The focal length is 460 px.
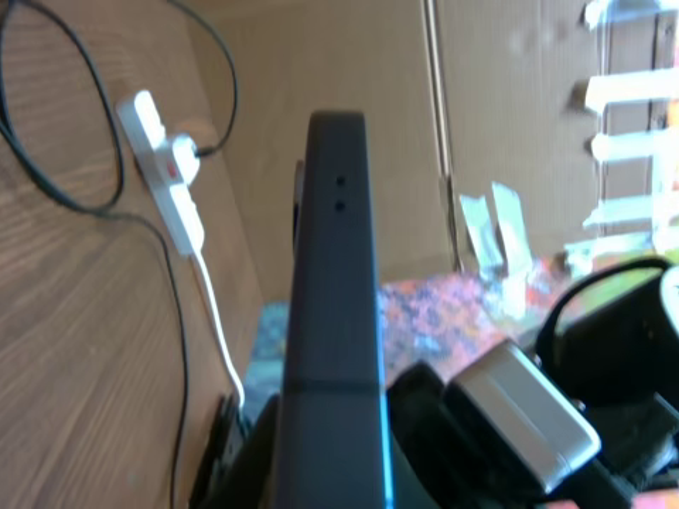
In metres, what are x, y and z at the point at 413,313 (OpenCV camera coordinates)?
(0.169, 0.136, 1.077)

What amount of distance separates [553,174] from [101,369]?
2.985ft

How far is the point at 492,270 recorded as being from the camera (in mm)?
1040

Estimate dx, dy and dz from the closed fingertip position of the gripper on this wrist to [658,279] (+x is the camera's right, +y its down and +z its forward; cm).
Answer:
(14.6, -2.3, 11.3)

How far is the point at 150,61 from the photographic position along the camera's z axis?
615mm

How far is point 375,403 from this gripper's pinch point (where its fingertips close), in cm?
3.8

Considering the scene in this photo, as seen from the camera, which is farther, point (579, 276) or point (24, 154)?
point (579, 276)

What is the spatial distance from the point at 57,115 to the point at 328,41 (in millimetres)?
590

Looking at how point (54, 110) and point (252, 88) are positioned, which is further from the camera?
point (252, 88)

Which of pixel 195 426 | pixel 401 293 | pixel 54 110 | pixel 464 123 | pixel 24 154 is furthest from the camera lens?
pixel 401 293

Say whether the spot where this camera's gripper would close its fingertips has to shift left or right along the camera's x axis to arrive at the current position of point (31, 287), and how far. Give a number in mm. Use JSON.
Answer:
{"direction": "left", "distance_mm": 210}

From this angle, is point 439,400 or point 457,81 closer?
point 439,400

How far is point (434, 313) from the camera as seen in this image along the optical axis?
1.080m

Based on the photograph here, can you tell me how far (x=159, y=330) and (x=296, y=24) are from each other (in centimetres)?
62.0

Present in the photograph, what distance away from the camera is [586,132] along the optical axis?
0.944 metres

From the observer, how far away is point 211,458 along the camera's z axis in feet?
1.871

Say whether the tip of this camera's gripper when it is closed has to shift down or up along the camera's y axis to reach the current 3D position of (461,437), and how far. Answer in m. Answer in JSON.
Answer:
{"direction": "down", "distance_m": 0.045}

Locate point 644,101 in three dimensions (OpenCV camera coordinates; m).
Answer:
(0.588, -0.297, 0.931)

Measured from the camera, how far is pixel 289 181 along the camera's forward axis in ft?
3.070

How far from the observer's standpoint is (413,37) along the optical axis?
857 millimetres

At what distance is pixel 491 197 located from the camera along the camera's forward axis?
97.6 cm

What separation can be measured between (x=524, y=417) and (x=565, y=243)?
976mm

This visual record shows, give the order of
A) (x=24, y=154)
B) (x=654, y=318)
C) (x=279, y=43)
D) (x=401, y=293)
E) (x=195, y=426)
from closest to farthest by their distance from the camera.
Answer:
(x=654, y=318) < (x=24, y=154) < (x=195, y=426) < (x=279, y=43) < (x=401, y=293)

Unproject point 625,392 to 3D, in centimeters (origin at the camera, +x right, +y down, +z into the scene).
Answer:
(12.6, 6.1, 21.1)

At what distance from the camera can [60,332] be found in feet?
1.087

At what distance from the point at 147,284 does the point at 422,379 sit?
367 millimetres

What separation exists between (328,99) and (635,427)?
2.574ft
